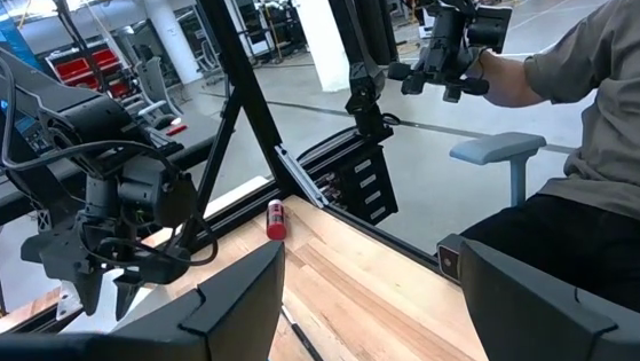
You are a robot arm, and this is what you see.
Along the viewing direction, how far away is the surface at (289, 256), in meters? 0.580 m
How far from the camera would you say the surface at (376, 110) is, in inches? 32.6 in
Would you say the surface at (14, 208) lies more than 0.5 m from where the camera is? yes
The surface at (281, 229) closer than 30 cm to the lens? no
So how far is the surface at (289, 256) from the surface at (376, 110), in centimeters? 40.8 cm
